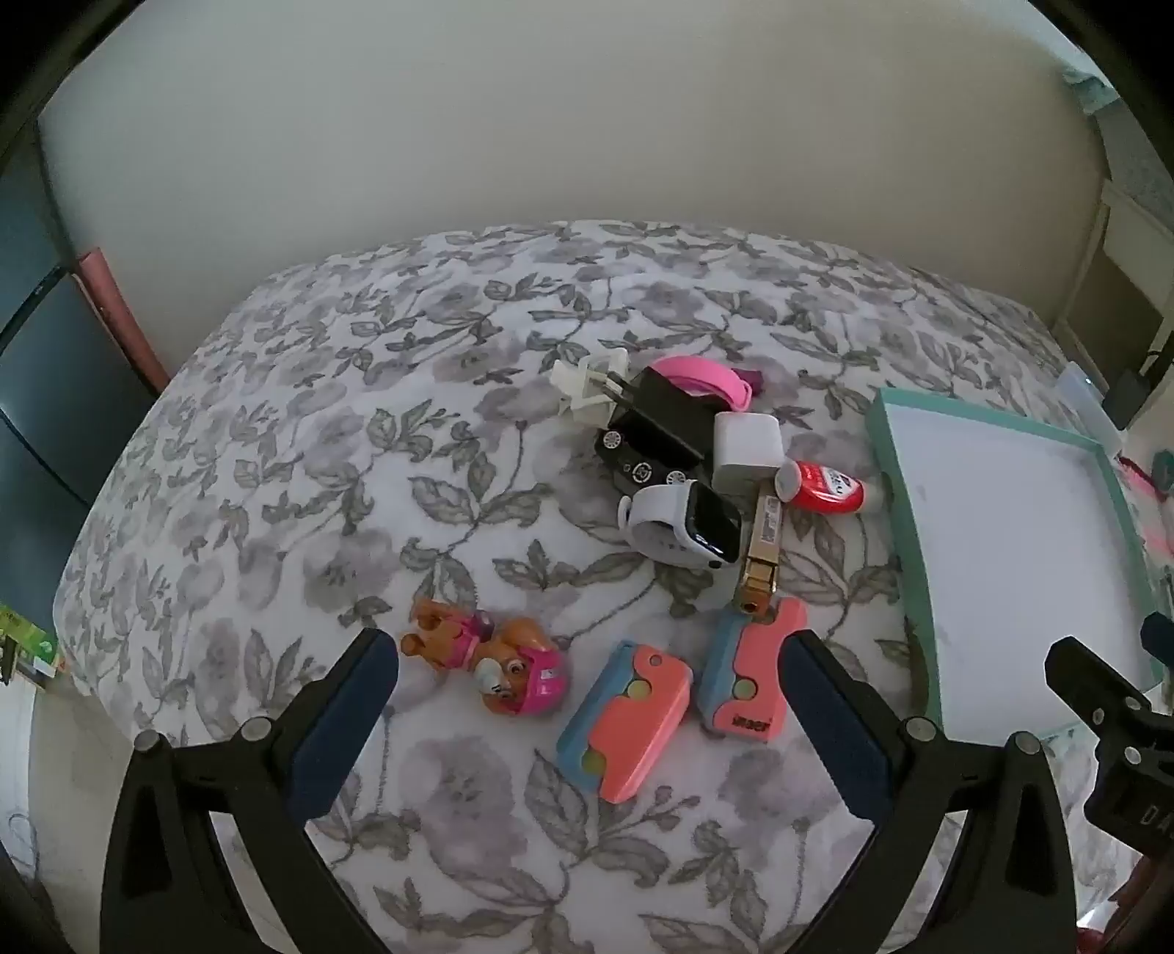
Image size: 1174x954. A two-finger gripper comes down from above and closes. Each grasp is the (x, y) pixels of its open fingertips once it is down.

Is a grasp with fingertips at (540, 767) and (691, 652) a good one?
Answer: Yes

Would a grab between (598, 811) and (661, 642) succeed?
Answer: Yes

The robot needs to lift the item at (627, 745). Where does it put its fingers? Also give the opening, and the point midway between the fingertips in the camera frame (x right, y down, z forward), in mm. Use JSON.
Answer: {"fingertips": [[580, 804], [676, 646]], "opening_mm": 89, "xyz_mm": [21, 101, 188]}

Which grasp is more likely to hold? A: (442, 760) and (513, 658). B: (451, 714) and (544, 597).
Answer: B

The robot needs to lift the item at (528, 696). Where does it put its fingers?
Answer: [[461, 706], [536, 607]]

